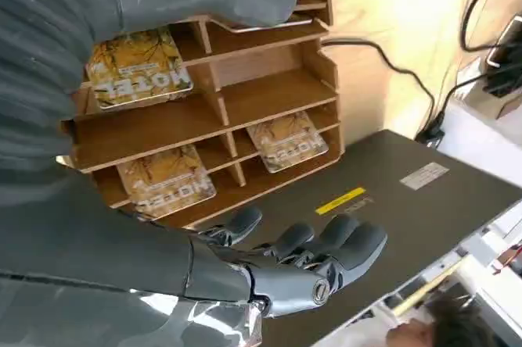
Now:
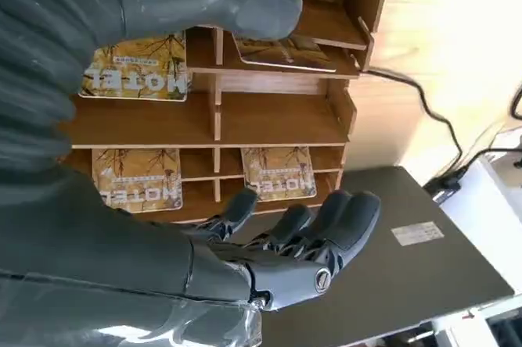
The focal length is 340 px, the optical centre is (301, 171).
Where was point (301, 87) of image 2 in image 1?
[279, 63]
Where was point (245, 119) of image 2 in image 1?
[243, 103]
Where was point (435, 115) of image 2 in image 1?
[399, 69]
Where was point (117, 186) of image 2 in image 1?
[152, 193]
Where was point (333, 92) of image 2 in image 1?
[308, 60]
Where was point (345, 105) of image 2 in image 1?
[323, 63]
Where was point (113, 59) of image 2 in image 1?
[119, 71]
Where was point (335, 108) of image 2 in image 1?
[315, 73]
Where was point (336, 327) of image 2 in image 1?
[387, 275]
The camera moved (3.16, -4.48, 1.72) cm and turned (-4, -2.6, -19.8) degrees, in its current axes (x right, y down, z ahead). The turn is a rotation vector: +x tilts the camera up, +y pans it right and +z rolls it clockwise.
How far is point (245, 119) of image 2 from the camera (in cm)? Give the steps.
Match in image 1: (243, 103)
Lens distortion: small
Corrected for the turn = (243, 103) rotated by (4, 2.6, 19.8) degrees = (288, 65)
Disparity in y = 65 − 119 = -54 px
Pixels from centre = 65 − 171 = -106 px
Depth = (focal length × move down − pixels from centre × move ahead) ÷ disparity = (340 × (-4.48) − (-106) × 1.72) ÷ (-54) = (-1523.2 − (-182.32)) ÷ (-54) = -1340.88 ÷ (-54) = 24.8 cm
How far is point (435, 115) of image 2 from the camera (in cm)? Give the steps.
Match in image 1: (399, 69)
Lens distortion: small
Corrected for the turn = (399, 69) rotated by (4, 2.6, 19.8) degrees = (452, 85)
Disparity in y = 85 − 115 = -30 px
Pixels from centre = 85 − 171 = -86 px
Depth = (focal length × move down − pixels from centre × move ahead) ÷ disparity = (340 × (-4.48) − (-86) × 1.72) ÷ (-30) = (-1523.2 − (-147.92)) ÷ (-30) = -1375.28 ÷ (-30) = 45.8 cm
